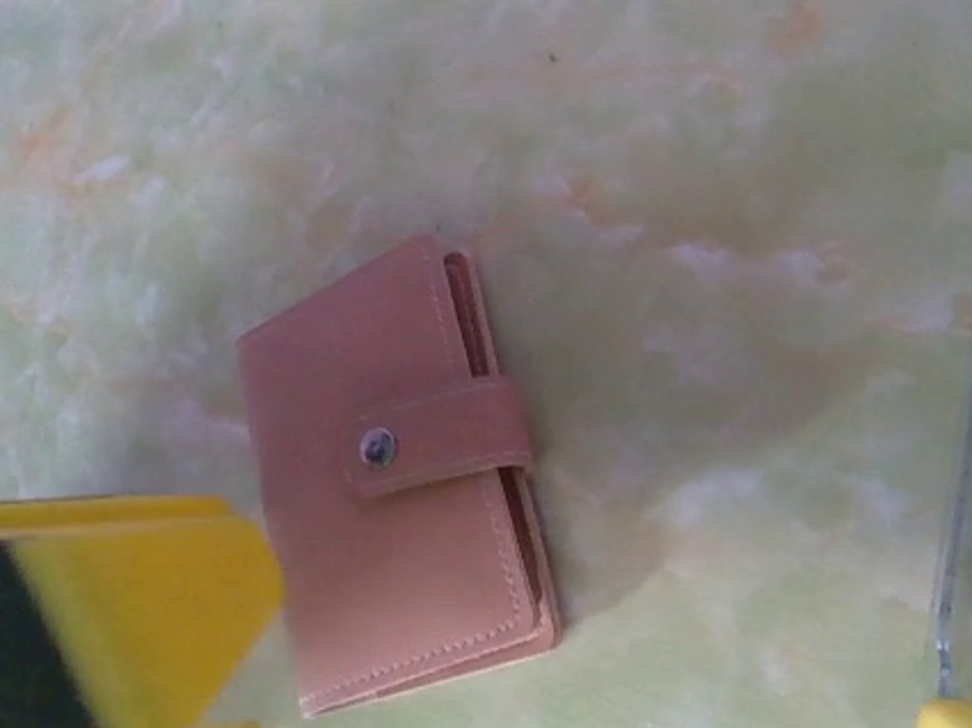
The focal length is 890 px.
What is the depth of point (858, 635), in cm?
17.9
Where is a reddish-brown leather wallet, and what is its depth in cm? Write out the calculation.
Position in the image: (389, 436)
Opposite edges: (357, 270), (435, 680)
Size in pixels = √((435 − 357)² + (680 − 270)²) = 417 px
Real size ≈ 10.5 cm
Depth = focal length × real size ÷ size in pixels = 890 × 10.5 ÷ 417 = 22.4 cm
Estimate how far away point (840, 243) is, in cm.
19.2
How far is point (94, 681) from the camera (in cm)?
10.7
